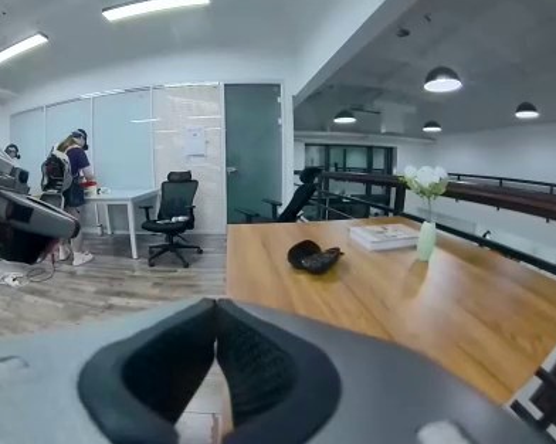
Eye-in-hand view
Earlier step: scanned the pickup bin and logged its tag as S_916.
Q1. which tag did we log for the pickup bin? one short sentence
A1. The pickup bin's tag was logged as S_916.

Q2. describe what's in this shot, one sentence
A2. A wide-angle wrist view of an office with a wooden table holding a black object, a white book-like item and some flowers, plus office chairs and a person with a backpack at a white desk in the background.

Q3. Check which of the spot seen at (314, 256) and the point at (135, 47) is farther from the camera.
A3. Probably the point at (135, 47).

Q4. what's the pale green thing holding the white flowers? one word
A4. Vase

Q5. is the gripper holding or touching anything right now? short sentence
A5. No, the gripper doesn't appear to be holding or touching anything.

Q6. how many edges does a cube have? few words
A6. 12 edges

